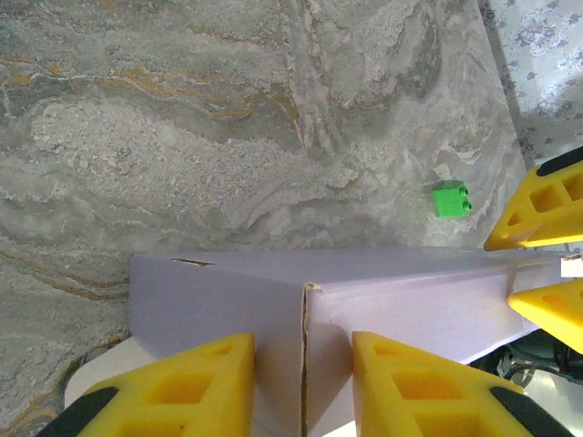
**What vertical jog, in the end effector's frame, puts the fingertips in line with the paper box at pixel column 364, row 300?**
0.4 inches up in the wrist view.

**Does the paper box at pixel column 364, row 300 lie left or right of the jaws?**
The paper box at pixel column 364, row 300? right.

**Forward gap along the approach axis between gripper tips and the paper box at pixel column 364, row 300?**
0.3 inches forward.

